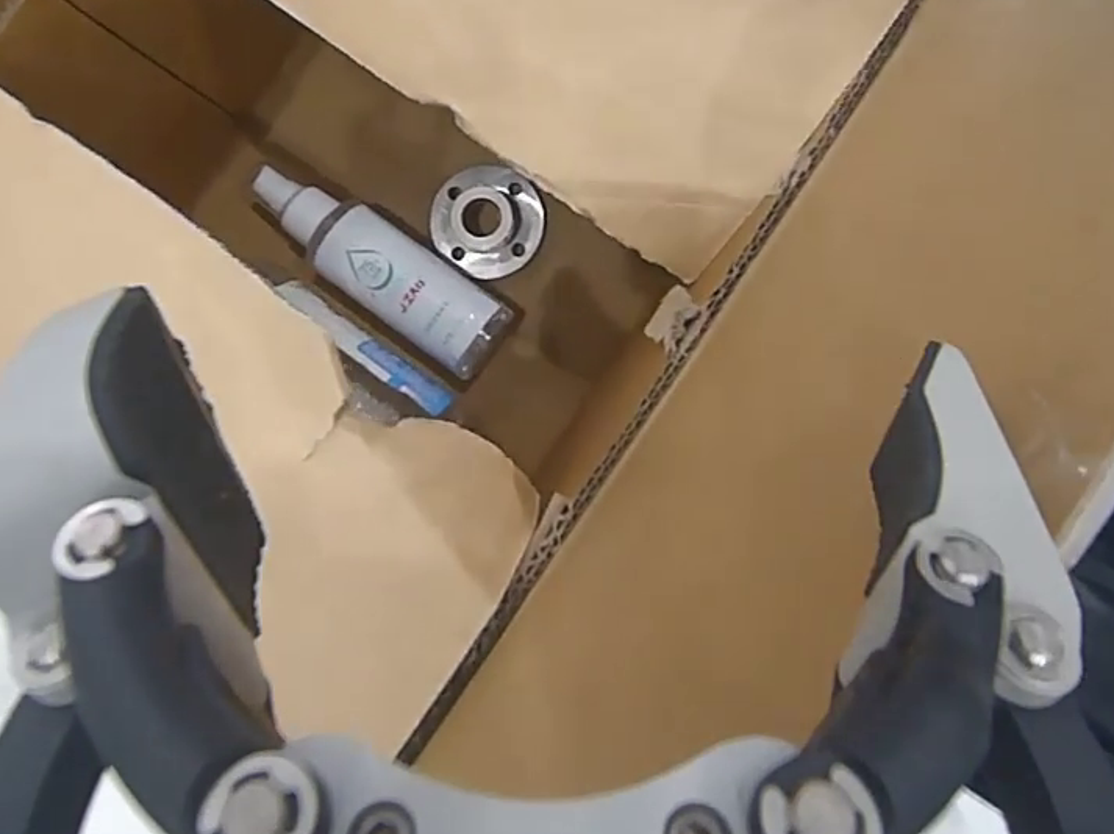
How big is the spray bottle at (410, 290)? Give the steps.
Physical span ≈ 13.4 cm
Edge pixels: (257, 179), (493, 351)
Span in the image = √((493 - 257)² + (351 - 179)²) = 292 px
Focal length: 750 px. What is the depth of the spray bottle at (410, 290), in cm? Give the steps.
Depth = focal length · physical span / span in the image = 750 · 13.4 / 292 = 34.4 cm
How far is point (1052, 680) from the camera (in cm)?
7.5
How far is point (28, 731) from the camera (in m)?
0.072
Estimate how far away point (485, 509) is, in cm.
21.0
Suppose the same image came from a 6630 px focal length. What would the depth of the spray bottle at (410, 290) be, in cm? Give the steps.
Depth = focal length · physical span / span in the image = 6630 · 13.4 / 292 = 304.3 cm
